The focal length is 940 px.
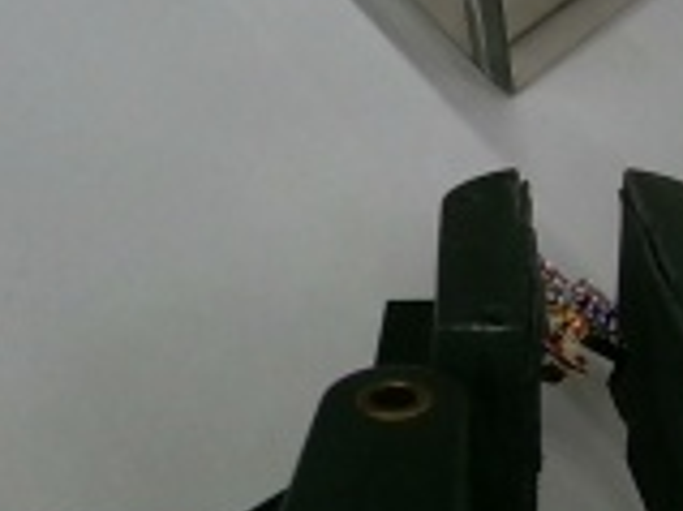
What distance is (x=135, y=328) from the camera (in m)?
0.135

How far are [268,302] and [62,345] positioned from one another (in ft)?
0.094

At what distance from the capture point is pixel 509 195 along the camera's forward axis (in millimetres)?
93

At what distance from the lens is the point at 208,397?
129 mm

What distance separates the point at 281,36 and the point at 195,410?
5.9 centimetres

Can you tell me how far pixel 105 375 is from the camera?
0.436 ft

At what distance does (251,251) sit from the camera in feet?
0.445

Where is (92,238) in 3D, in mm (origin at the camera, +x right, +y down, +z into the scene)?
(-35, -3, 142)

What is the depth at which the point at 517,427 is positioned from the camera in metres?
0.074

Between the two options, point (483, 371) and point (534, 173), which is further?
point (534, 173)

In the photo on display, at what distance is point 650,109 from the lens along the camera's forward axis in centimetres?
13.1

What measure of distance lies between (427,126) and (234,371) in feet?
0.145

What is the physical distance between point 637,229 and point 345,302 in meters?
0.051

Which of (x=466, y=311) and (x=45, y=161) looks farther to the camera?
(x=45, y=161)

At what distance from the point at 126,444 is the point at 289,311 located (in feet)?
0.087

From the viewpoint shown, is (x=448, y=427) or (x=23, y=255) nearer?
(x=448, y=427)

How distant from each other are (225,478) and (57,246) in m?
0.043

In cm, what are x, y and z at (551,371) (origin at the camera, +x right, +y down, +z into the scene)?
(2.2, 1.2, 9.8)

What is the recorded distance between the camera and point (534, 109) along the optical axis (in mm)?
135

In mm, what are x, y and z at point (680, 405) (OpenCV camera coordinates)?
(28, 12, 74)

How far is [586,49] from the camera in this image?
0.137m
